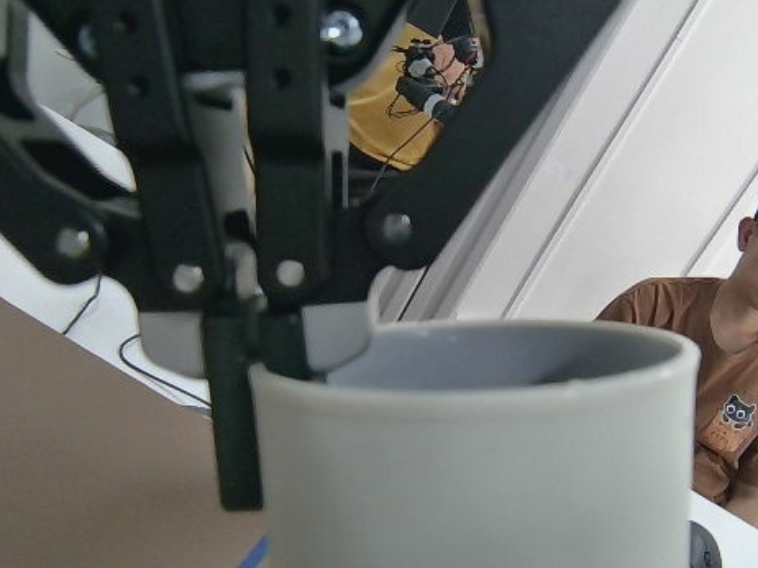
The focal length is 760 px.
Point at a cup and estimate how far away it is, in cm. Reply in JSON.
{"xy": [476, 490], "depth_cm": 10.8}
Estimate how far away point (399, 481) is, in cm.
10.9
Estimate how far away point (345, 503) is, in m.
0.113
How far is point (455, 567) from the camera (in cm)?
10.9
